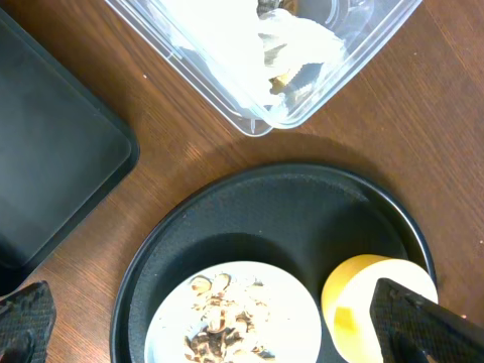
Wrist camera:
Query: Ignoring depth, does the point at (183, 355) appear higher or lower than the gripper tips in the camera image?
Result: lower
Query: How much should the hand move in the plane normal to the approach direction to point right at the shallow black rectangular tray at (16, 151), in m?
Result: left: 0.179m / down: 0.032m
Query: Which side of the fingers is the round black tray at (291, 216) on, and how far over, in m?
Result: right: 0.080m
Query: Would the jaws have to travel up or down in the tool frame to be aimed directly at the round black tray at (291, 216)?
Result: down
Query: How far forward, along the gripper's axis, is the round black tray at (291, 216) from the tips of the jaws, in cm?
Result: 22.5cm
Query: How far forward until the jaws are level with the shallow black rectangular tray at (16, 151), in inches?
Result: 8.0in
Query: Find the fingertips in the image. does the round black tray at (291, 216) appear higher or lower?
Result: higher
